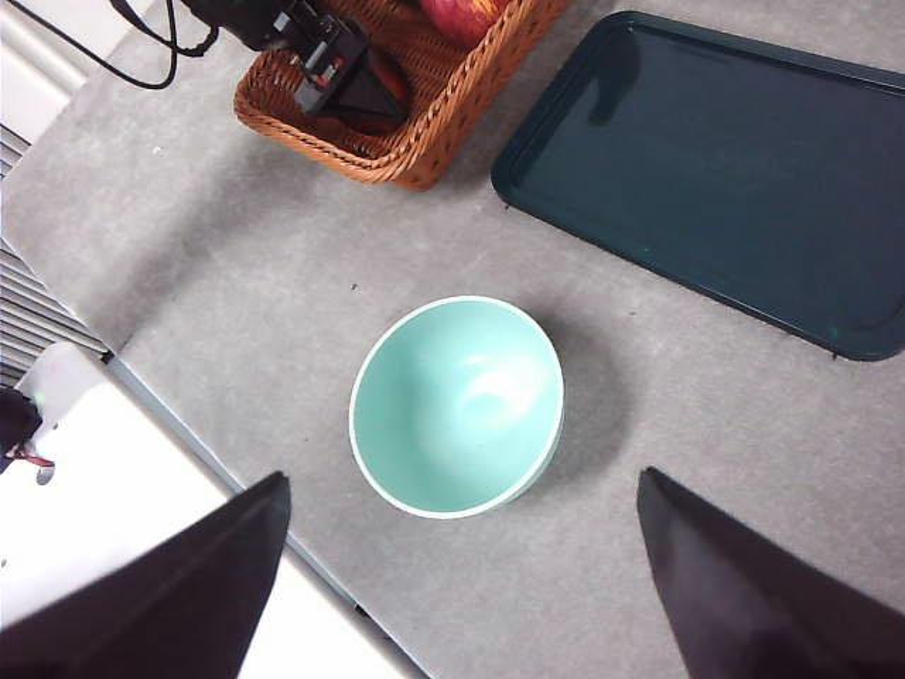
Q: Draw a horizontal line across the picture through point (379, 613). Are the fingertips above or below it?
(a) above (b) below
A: a
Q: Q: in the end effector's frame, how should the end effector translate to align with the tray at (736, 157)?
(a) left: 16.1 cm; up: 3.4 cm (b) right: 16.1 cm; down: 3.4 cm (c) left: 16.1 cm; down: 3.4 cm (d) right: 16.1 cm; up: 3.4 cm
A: d
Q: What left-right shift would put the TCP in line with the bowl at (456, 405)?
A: Left: 0.5 cm.
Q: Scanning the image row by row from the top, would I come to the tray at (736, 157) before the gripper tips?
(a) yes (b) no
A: a
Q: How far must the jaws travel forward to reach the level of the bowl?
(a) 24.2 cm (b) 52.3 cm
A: a
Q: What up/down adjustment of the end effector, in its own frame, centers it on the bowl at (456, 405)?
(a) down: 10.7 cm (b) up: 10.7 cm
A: a
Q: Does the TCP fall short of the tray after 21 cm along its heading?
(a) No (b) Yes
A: b
